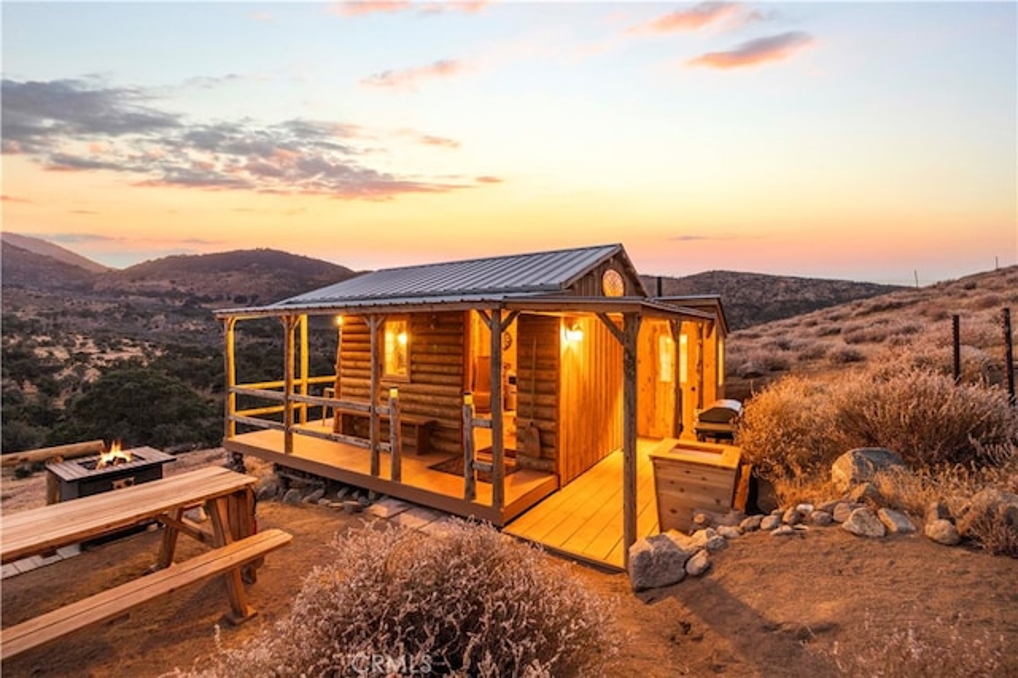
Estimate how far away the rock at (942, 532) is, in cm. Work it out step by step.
Edges: (923, 533), (959, 533)
Actual span ≈ 32.1 cm
Span in pixels = 959 - 923 = 36 px
Focal length ≈ 440 px
Depth = focal length · actual span / span in pixels = 440 · 32.1 / 36 = 392.3 cm
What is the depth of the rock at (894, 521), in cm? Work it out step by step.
Edges: (878, 509), (916, 530)
Actual span ≈ 42.1 cm
Span in pixels = √((916 - 878)² + (530 - 509)²) = 43 px
Depth = focal length · actual span / span in pixels = 440 · 42.1 / 43 = 430.8 cm
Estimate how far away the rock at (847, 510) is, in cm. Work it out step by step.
Edges: (836, 522), (860, 503)
Actual span ≈ 31.7 cm
Span in pixels = √((860 - 836)² + (522 - 503)²) = 31 px
Depth = focal length · actual span / span in pixels = 440 · 31.7 / 31 = 449.9 cm
